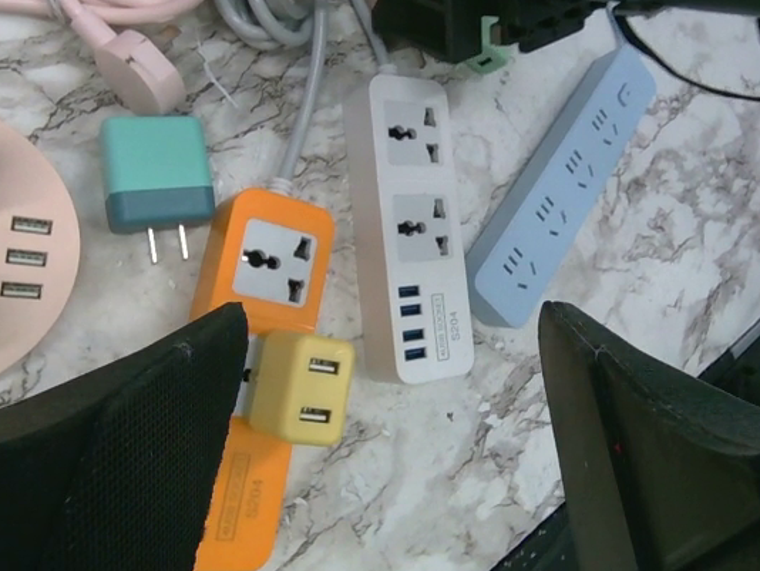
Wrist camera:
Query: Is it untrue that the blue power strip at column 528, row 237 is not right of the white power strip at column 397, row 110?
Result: Yes
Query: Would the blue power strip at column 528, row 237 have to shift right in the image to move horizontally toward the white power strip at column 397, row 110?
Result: No
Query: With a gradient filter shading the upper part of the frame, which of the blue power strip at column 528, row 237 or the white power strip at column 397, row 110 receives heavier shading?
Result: The white power strip
